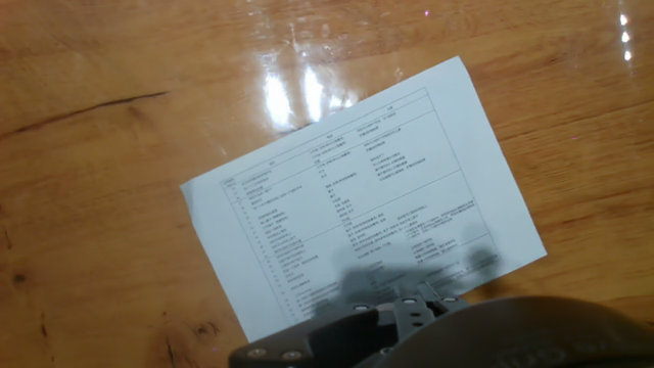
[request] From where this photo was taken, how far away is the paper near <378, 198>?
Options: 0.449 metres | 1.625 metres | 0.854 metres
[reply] 0.449 metres
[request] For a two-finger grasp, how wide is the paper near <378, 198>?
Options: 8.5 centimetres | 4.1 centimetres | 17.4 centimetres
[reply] 17.4 centimetres
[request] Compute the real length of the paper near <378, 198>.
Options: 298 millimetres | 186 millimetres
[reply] 298 millimetres
